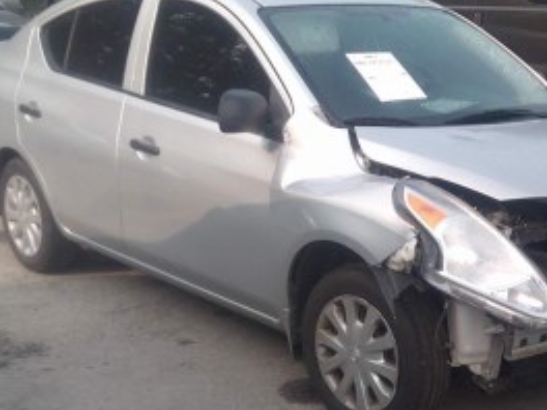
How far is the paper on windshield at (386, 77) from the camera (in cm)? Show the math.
Endpoints: (346, 54), (426, 99)
True size ≈ 41.3 cm
Size in pixels = √((426 - 346)² + (99 - 54)²) = 92 px
Focal length ≈ 960 px
Distance from the camera = focal length × true size / size in pixels = 960 × 41.3 / 92 = 431.0 cm
